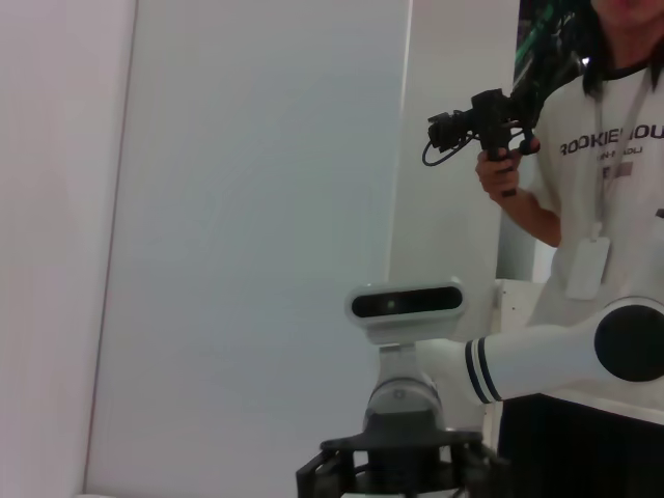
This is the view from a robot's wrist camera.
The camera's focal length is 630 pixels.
Estimate the distance from the camera to the person near (602,187).
A. 699 mm B. 1012 mm

B

Need the closer of the surface at (507,77) and the surface at (350,234) to the camera.
A. the surface at (350,234) B. the surface at (507,77)

A

Distance, the person near (602,187) to the surface at (350,234)?
A. 918 mm B. 1884 mm C. 448 mm D. 3866 mm

C

